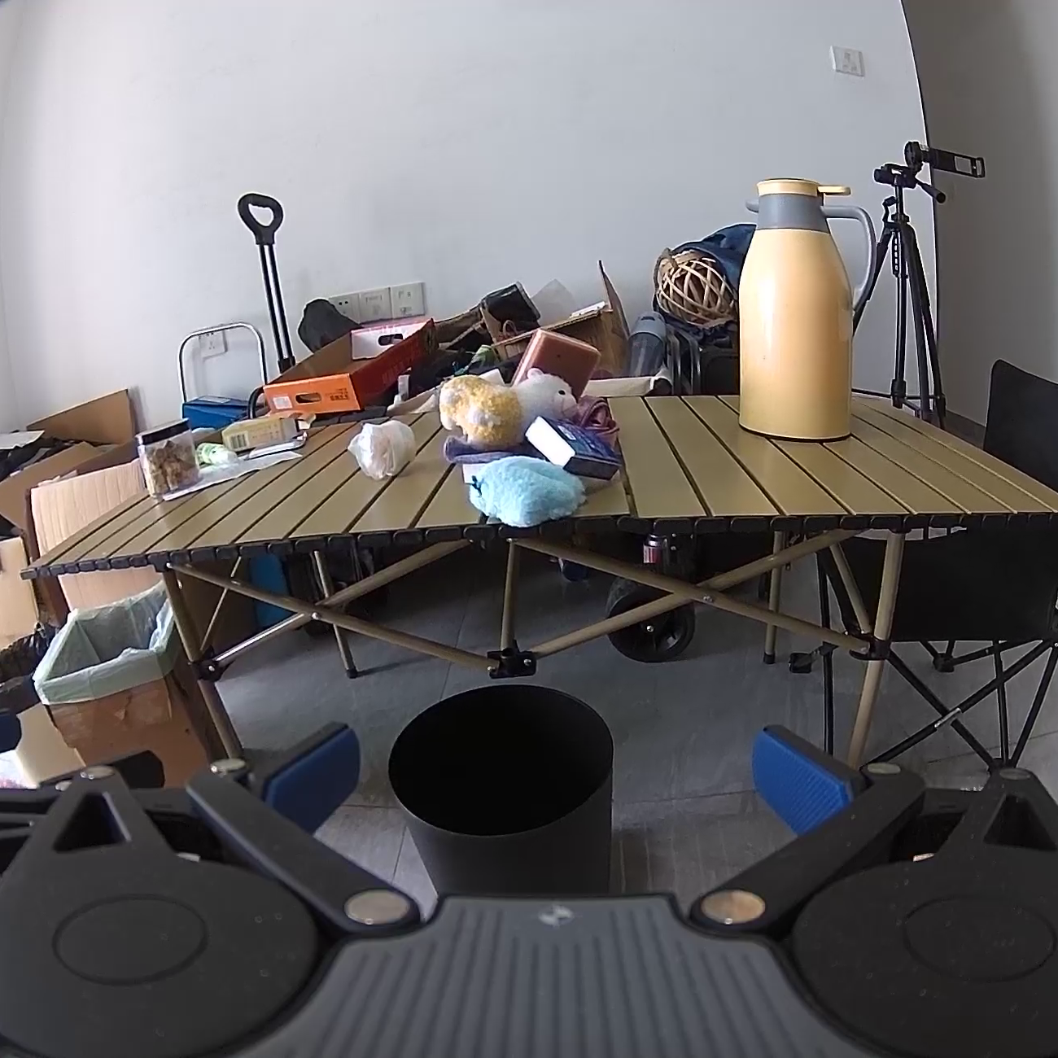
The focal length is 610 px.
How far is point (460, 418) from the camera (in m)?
0.58
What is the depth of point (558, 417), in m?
0.59
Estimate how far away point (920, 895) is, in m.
0.05
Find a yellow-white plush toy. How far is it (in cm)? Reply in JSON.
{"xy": [491, 413], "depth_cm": 55.5}
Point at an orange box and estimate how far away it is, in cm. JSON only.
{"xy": [346, 376], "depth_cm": 98.3}
